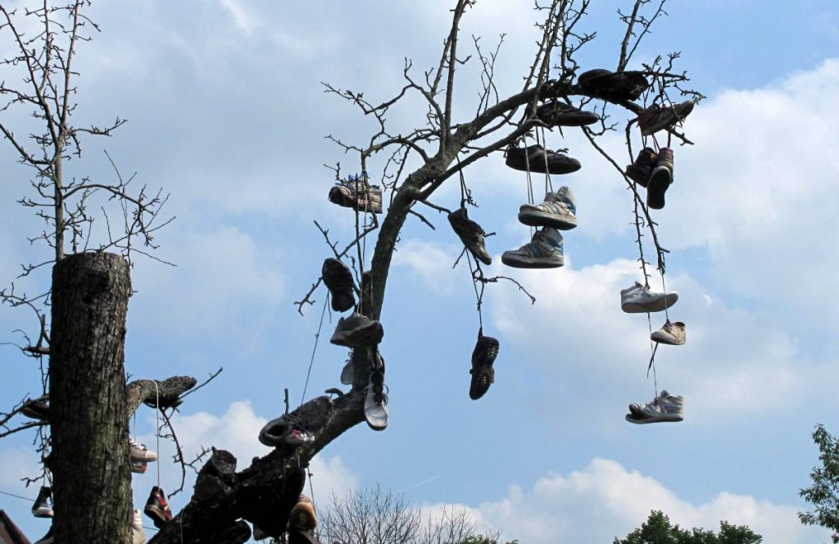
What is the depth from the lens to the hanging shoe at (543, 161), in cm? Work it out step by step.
Edges: (505, 155), (580, 164)
Physical size parallel to the image plane ~ 39.7 cm
Apparent size = sqrt((580 - 505)**2 + (164 - 155)**2) = 76 px
Focal length ~ 1090 px
Distance = focal length * physical size / apparent size = 1090 * 39.7 / 76 = 569.4 cm
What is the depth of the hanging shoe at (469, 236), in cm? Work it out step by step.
Edges: (447, 215), (491, 262)
Physical size parallel to the image plane ~ 31.1 cm
Apparent size = sqrt((491 - 447)**2 + (262 - 215)**2) = 64 px
Distance = focal length * physical size / apparent size = 1090 * 31.1 / 64 = 529.7 cm
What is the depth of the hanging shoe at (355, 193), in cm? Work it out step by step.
Edges: (328, 192), (382, 200)
Physical size parallel to the image plane ~ 29.3 cm
Apparent size = sqrt((382 - 328)**2 + (200 - 192)**2) = 55 px
Distance = focal length * physical size / apparent size = 1090 * 29.3 / 55 = 580.7 cm
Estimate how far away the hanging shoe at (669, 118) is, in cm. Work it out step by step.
Edges: (637, 124), (694, 105)
Physical size parallel to the image plane ~ 28.7 cm
Apparent size = sqrt((694 - 637)**2 + (124 - 105)**2) = 60 px
Distance = focal length * physical size / apparent size = 1090 * 28.7 / 60 = 521.4 cm
